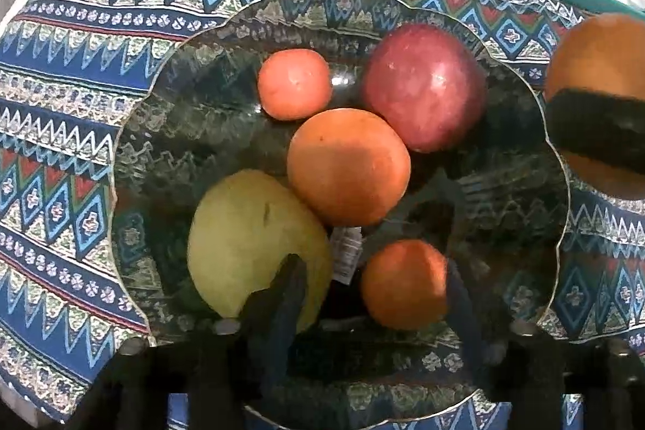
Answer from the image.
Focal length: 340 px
To grasp the red apple at <423, 80>, the gripper must open about 6 centimetres.
